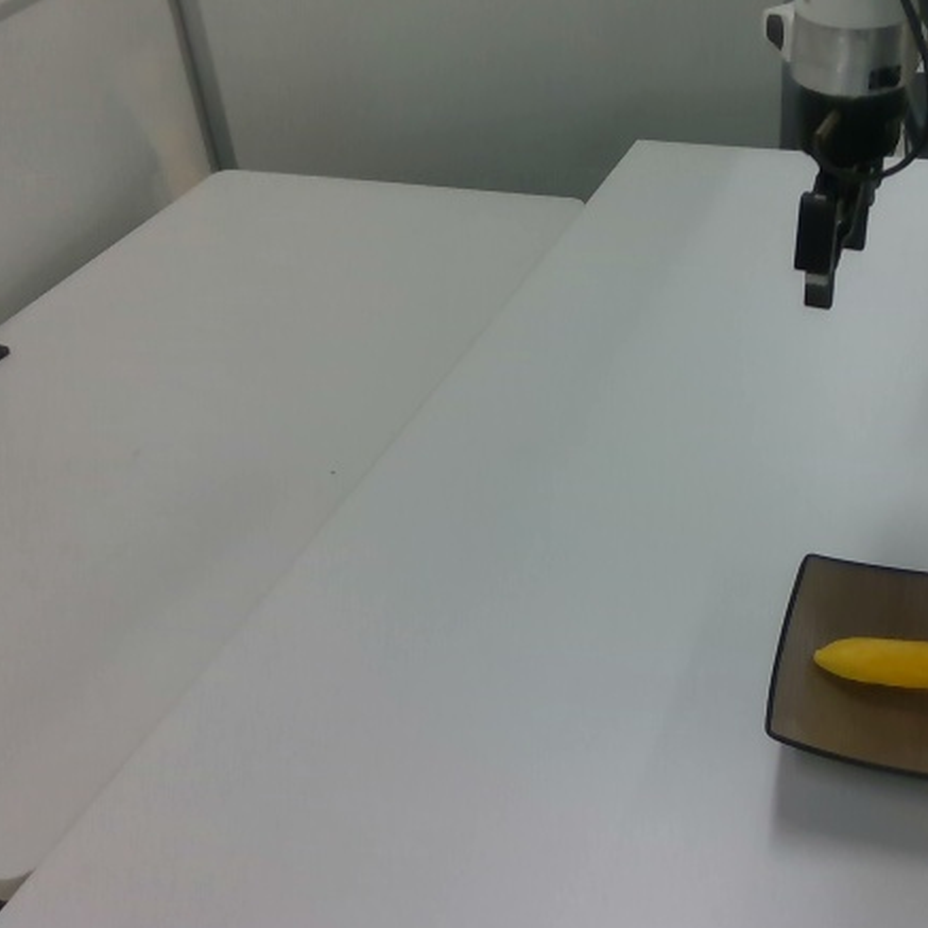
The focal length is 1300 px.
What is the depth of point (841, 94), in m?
0.906
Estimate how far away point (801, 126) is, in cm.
95.5
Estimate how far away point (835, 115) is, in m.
0.932
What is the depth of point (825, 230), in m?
0.948
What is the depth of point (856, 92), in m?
0.902
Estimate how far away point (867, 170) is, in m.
0.990
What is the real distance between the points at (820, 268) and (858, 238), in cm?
12.4
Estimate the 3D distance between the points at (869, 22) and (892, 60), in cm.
3.5
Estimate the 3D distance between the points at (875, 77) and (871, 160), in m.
0.067
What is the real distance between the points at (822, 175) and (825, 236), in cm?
4.7
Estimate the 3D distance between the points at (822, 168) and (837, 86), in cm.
6.9
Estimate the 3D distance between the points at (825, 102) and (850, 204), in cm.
8.3
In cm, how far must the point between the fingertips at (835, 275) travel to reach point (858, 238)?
4.6
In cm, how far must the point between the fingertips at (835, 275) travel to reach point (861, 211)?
5.7
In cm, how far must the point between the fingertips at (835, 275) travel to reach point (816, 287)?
6.0
